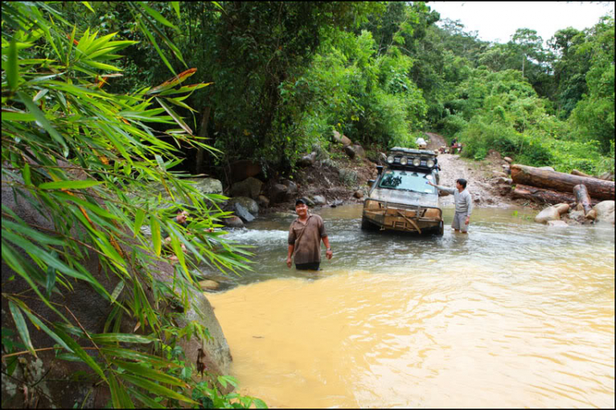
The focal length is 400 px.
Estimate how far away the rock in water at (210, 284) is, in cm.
642.2
